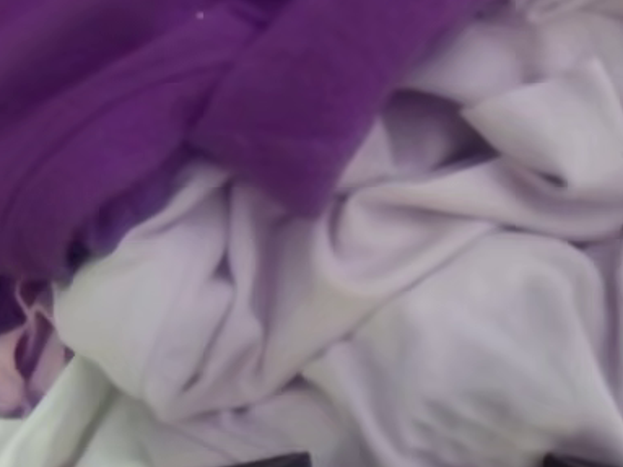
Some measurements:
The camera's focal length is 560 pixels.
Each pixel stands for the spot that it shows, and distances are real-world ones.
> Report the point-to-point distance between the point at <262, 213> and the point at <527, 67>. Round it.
0.07 m
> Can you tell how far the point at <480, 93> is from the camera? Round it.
0.12 m
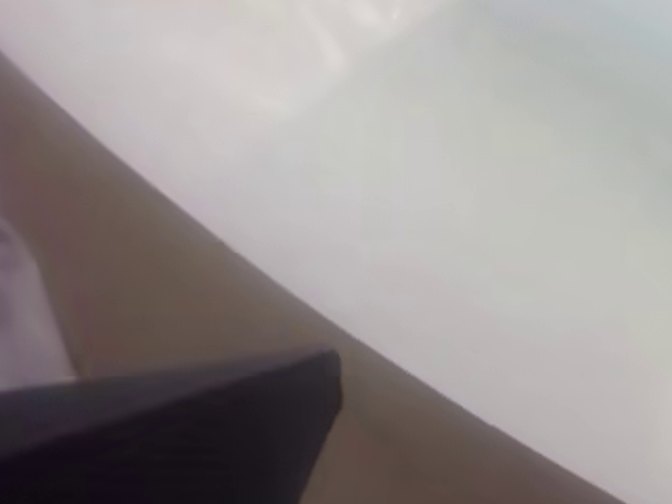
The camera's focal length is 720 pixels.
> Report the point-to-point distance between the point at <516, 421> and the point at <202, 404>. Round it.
0.28 m
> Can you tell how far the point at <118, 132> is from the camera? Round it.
0.37 m
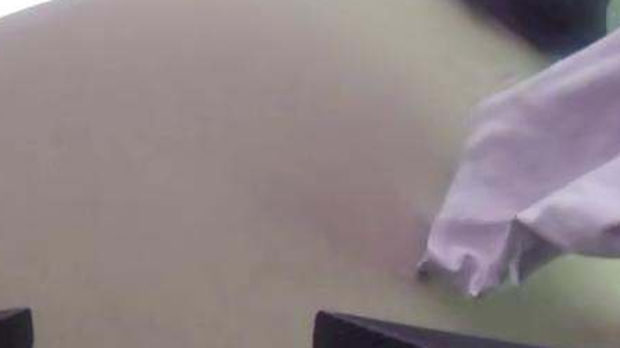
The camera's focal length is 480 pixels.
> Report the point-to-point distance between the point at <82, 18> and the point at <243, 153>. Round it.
0.21 m
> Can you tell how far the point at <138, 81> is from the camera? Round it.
0.39 m
